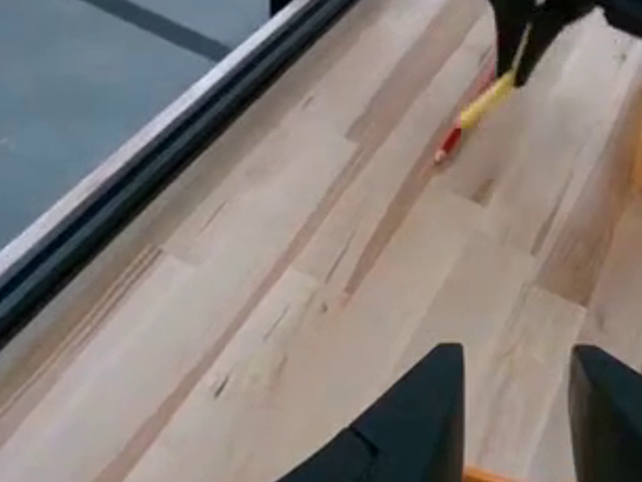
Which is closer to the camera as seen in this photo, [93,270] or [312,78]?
[93,270]

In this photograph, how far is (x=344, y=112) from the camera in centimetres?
51.6

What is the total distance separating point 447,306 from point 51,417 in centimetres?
21.8

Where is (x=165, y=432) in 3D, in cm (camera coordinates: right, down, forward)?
(-7.6, 9.7, 36.4)

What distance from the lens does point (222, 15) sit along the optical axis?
6.580 ft

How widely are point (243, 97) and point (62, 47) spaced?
1.53 metres

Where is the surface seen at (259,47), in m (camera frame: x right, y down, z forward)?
(-0.042, -0.145, 0.536)

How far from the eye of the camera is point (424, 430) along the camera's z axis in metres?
0.07

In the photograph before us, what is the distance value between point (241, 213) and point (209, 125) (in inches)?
2.97

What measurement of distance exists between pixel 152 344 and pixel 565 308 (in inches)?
9.64

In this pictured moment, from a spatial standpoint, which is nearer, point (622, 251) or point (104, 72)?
point (622, 251)

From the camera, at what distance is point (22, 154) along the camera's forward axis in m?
1.65

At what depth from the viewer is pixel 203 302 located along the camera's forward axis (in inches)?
16.22

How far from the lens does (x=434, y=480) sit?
6.9 cm

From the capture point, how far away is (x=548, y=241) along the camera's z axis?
45.0 centimetres

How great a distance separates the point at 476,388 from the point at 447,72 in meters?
0.28

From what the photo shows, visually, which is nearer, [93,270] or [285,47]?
[93,270]

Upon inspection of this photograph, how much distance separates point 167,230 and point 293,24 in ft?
0.70

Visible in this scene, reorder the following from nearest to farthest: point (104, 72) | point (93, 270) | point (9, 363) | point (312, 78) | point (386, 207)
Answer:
point (9, 363), point (93, 270), point (386, 207), point (312, 78), point (104, 72)

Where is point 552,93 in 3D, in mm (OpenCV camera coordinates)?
(193, -124, 546)

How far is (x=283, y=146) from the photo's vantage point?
0.49 m

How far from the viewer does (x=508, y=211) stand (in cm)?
46.5

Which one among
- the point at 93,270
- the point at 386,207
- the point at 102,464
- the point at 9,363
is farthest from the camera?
the point at 386,207
